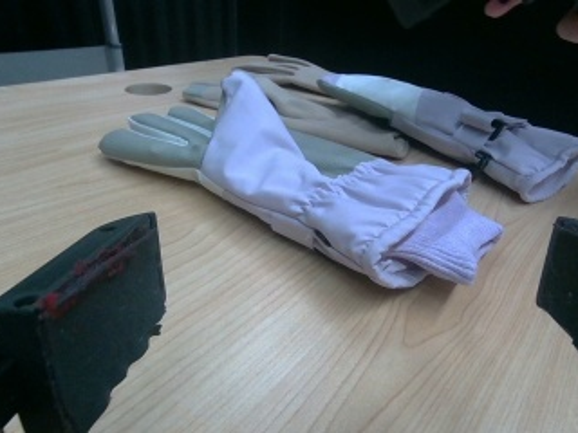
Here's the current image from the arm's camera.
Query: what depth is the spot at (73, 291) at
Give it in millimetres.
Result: 65
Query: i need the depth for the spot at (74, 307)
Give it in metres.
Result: 0.065
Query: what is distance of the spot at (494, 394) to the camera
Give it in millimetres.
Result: 144
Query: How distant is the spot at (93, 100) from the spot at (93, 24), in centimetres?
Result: 65.9
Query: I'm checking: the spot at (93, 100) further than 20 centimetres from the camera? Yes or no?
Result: Yes.
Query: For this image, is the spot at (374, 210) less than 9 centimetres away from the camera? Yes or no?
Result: No.
